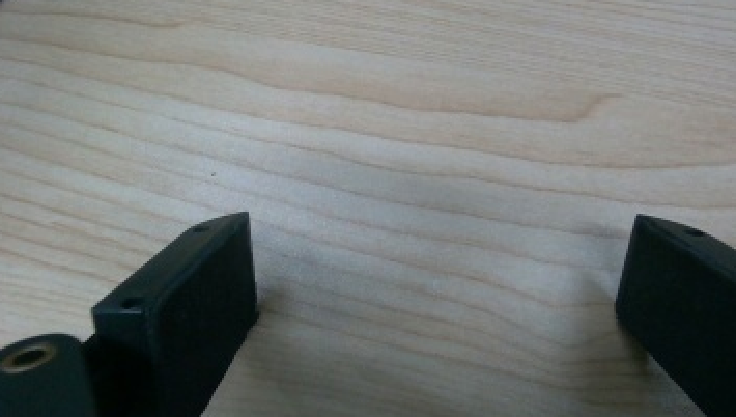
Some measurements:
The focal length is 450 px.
Q1. At what distance from the camera does the surface at (303,235) appear?
[A] 0.110m
[B] 0.060m
A1. A

Q2. At what distance from the camera does the surface at (115,44) appear?
[A] 0.102m
[B] 0.146m
A2. B

Q3. At what distance from the camera does the surface at (309,268) appear?
[A] 0.395m
[B] 0.055m
[C] 0.106m
[D] 0.204m
A3. C

Q4. At what distance from the camera does the surface at (678,247) appear?
[A] 0.148m
[B] 0.306m
[C] 0.633m
[D] 0.071m
A4. D

Q5. At what distance from the camera does the surface at (687,328) appear?
[A] 0.032m
[B] 0.069m
A5. B

